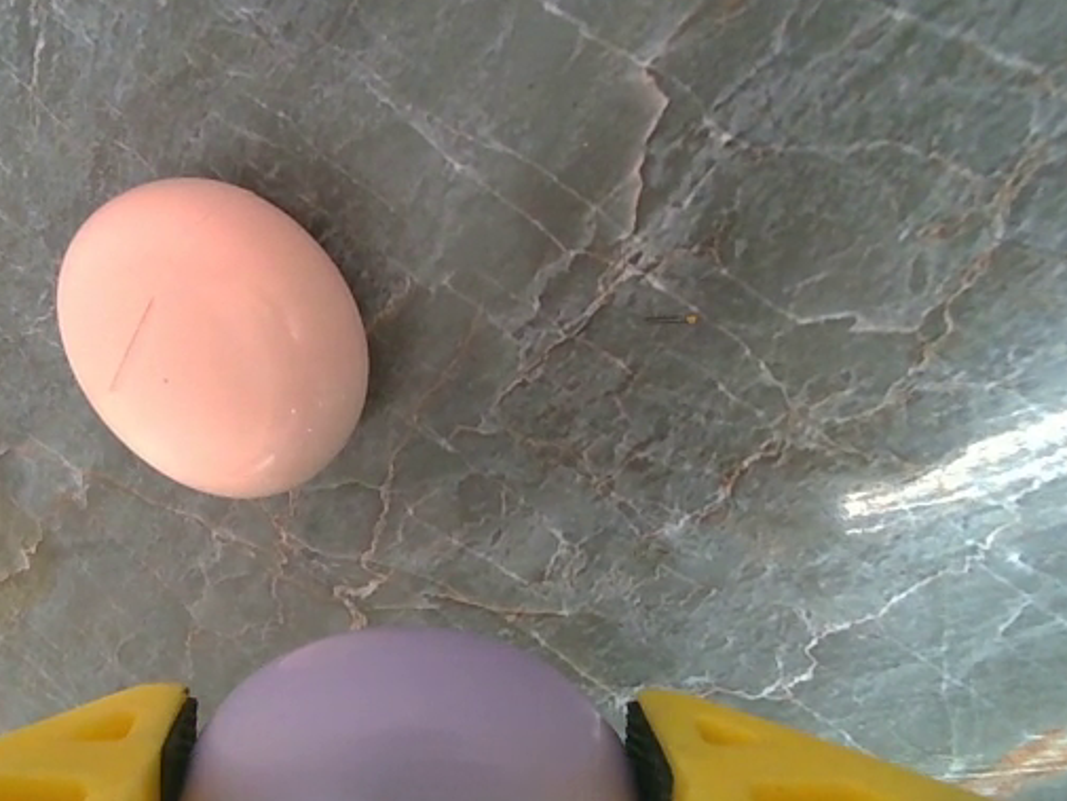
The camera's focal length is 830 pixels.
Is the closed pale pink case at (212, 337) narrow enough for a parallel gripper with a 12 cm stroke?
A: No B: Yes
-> B
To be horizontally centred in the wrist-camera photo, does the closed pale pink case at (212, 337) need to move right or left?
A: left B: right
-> B
